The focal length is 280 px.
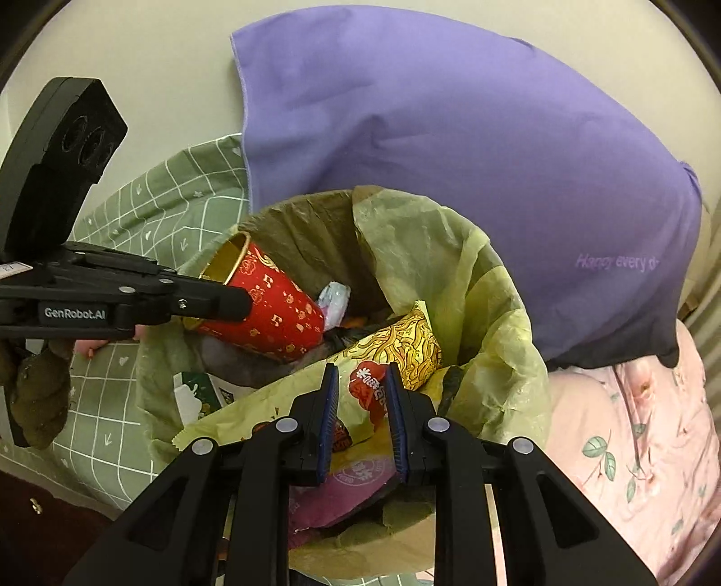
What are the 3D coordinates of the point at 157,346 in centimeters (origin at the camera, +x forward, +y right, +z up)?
(14.0, -12.6, -2.7)

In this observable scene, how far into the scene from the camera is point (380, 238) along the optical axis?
0.582 feet

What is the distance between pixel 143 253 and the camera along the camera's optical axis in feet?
1.042

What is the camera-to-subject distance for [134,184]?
0.286 metres

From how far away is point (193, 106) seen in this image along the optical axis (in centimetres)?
25.7

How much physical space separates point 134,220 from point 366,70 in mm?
389

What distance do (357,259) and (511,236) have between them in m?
0.189

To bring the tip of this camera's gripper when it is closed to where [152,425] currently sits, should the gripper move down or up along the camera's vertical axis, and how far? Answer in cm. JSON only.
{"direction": "down", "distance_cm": 2.9}

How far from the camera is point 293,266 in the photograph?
0.773 feet

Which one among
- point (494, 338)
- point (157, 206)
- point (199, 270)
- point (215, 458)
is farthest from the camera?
point (157, 206)

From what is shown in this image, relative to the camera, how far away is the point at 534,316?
361 millimetres

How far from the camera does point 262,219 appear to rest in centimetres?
19.6

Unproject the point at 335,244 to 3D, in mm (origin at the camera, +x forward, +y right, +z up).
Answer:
(223, -19, 48)

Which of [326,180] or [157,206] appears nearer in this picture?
[326,180]

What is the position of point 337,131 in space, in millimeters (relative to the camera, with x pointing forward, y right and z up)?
(215, -19, 154)

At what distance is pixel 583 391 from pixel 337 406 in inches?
21.62

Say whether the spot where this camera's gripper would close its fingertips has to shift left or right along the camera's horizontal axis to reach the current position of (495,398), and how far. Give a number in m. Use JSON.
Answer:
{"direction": "right", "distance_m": 0.049}

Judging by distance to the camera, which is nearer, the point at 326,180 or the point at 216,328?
the point at 216,328

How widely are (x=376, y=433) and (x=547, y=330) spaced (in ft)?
1.261

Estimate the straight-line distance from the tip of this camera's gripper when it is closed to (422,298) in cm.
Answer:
7.0

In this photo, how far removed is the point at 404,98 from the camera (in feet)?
0.633

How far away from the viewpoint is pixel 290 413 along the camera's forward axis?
0.284 ft

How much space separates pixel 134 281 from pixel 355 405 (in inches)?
4.19

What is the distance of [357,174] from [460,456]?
236 millimetres

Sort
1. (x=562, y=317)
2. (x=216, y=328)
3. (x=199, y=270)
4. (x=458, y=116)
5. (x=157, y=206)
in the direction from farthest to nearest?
1. (x=562, y=317)
2. (x=157, y=206)
3. (x=458, y=116)
4. (x=199, y=270)
5. (x=216, y=328)

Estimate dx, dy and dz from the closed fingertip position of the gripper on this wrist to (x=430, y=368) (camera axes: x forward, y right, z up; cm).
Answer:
(1.6, 3.8, 0.2)

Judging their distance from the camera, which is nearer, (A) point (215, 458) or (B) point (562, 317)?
(A) point (215, 458)
